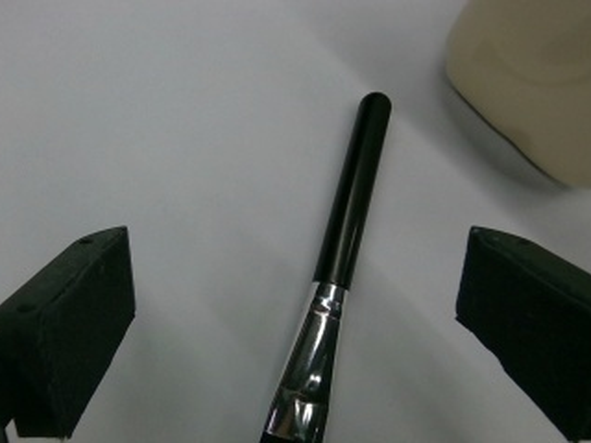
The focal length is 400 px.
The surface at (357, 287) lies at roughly 0.134 m from the camera.
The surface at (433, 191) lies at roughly 0.148 m from the camera.
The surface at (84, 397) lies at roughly 0.069 m from the camera.
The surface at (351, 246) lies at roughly 0.131 m from the camera.
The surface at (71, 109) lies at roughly 0.142 m from the camera.
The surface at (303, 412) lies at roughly 0.113 m from the camera.
